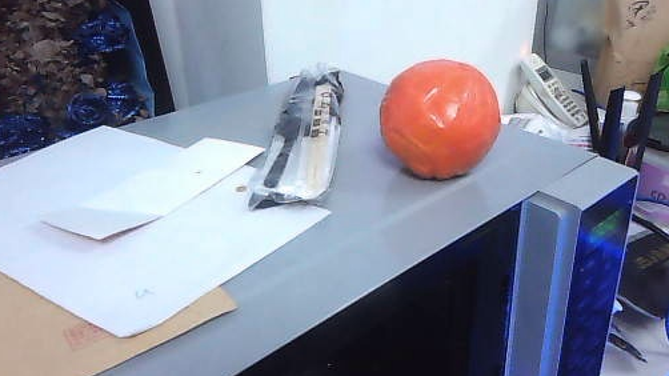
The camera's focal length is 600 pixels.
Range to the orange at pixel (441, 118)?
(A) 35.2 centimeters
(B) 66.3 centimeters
A
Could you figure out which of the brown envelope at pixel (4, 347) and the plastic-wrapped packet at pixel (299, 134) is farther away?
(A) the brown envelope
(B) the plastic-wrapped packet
B
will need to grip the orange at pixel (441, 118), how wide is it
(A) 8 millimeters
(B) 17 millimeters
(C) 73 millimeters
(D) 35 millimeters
C
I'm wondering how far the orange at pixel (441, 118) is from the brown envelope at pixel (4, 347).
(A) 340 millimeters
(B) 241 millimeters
B
